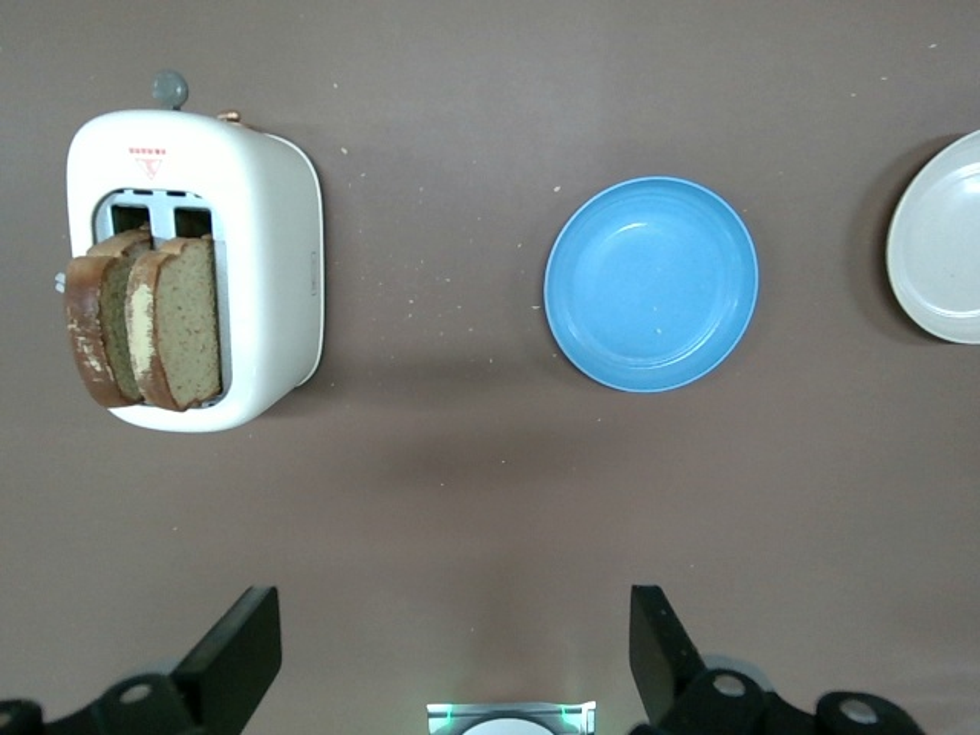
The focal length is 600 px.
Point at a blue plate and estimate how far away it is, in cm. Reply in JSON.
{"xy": [651, 284], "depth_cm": 56.3}
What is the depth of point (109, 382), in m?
0.358
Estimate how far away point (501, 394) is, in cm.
59.5
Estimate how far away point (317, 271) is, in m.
0.532
